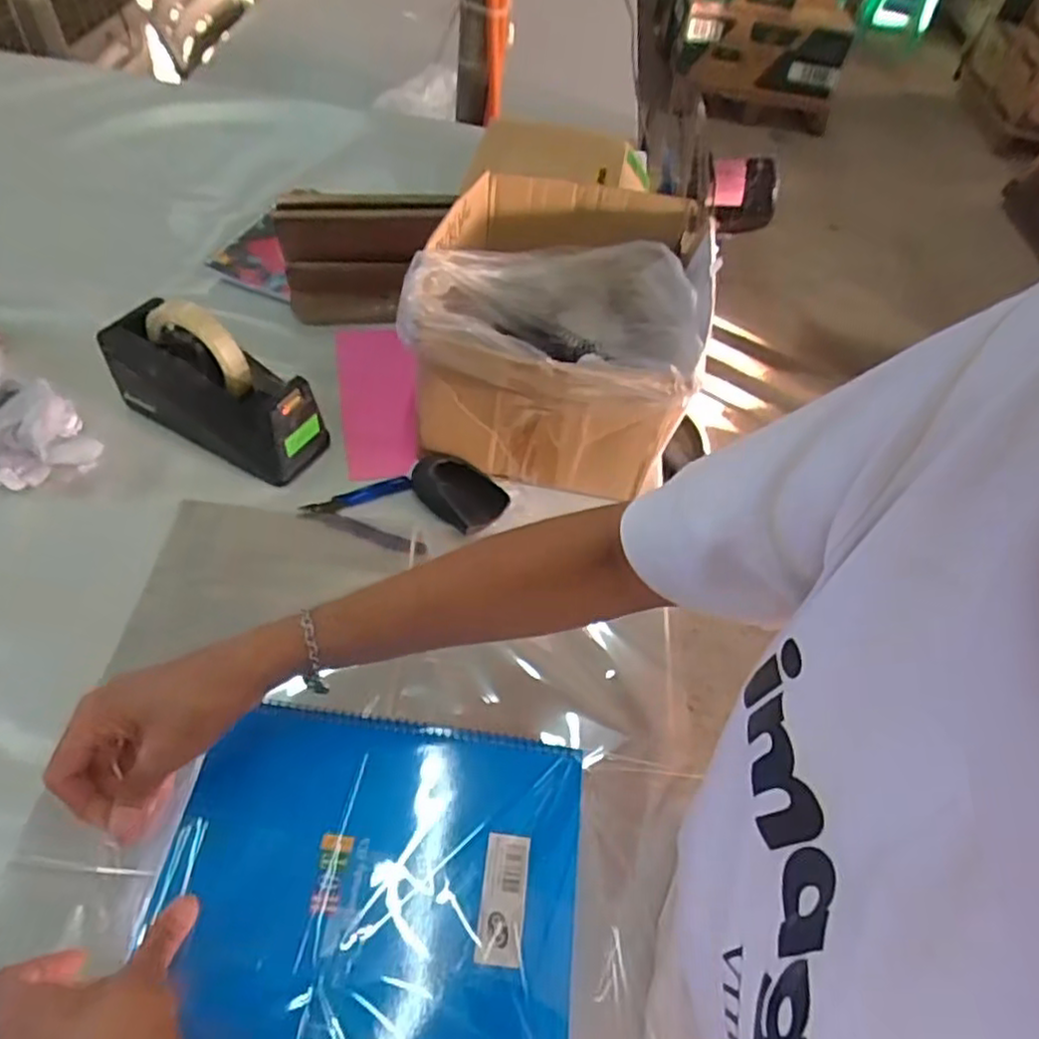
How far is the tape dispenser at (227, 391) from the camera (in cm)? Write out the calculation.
Edge pixels: (105, 326), (327, 449)
True size ≈ 24.0 cm
Apparent size = sqrt((327 - 105)^2 + (449 - 326)^2) = 254 px
Focal length ≈ 700 px
Distance from the camera = focal length * true size / apparent size = 700 * 24.0 / 254 = 66.1 cm
